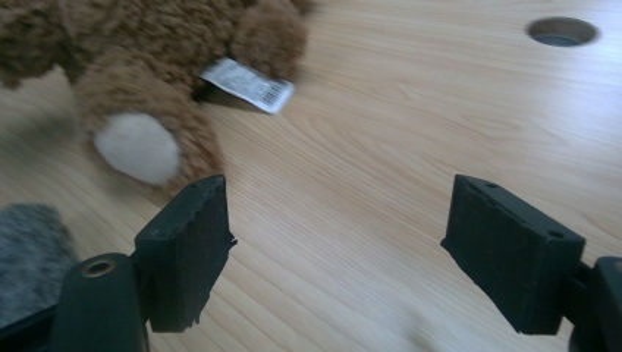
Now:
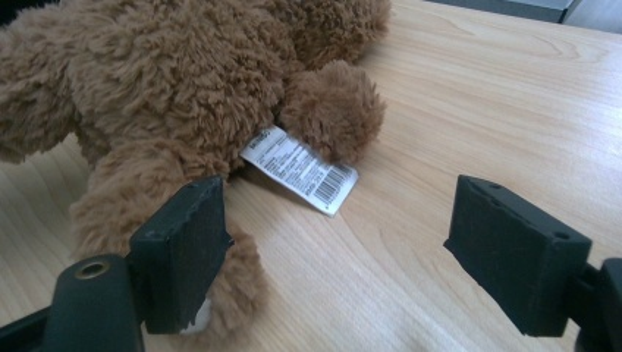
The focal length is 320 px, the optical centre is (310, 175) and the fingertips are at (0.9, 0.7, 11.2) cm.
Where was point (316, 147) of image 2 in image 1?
[259, 67]
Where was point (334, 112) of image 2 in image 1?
[269, 34]
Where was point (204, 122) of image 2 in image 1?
[168, 40]
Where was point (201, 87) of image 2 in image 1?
[164, 13]
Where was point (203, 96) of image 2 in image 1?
[166, 19]
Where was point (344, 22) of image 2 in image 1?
out of view
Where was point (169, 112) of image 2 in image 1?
[140, 31]
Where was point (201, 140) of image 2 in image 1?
[167, 56]
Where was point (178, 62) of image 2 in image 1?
out of view
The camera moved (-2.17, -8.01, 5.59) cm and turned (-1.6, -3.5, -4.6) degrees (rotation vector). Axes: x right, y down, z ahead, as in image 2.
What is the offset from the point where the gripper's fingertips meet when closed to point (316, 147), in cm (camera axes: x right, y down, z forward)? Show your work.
Match in image 1: (259, 67)
Lens distortion: small
Corrected for the turn = (259, 67) rotated by (1.6, 3.5, 4.6) degrees = (288, 55)
Parallax in y = 55 - 147 = -92 px
Pixels from centre = 55 - 175 = -120 px
Depth = (focal length * move down - pixels from centre * move ahead) / parallax = (320 * (-8.01) - (-120) * 5.59) / (-92) = (-2563.2 - (-670.8)) / (-92) = -1892.4 / (-92) = 20.6 cm
Right of the camera = (x - centre x) * depth / focal length = (316 - 310) * 20.6 / 320 = 0.4 cm
Down from the camera = (y - centre y) * depth / focal length = (147 - 175) * 20.6 / 320 = -1.8 cm
From the fingertips = (right, down, depth) - fingertips = (0.4, -1.8, 20.6) - (0.9, 0.7, 11.2) = (-0.5, -2.5, 9.4) cm
Is that point where the fingertips would close? no
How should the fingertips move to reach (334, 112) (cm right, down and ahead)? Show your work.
Match in image 1: (269, 34)
Lens distortion: small
Corrected for the turn = (269, 34) rotated by (1.6, 3.5, 4.6) degrees = (300, 22)
Parallax in y = 22 - 112 = -90 px
Pixels from centre = 22 - 175 = -153 px
Depth = (focal length * move down - pixels from centre * move ahead) / parallax = (320 * (-8.01) - (-153) * 5.59) / (-90) = (-2563.2 - (-855.27)) / (-90) = -1707.93 / (-90) = 19.0 cm
Right of the camera = (x - centre x) * depth / focal length = (334 - 310) * 19.0 / 320 = 1.4 cm
Down from the camera = (y - centre y) * depth / focal length = (112 - 175) * 19.0 / 320 = -3.7 cm
From the fingertips = (right, down, depth) - fingertips = (1.4, -3.7, 19.0) - (0.9, 0.7, 11.2) = (0.5, -4.4, 7.8) cm
Is that point where the fingertips would close? no
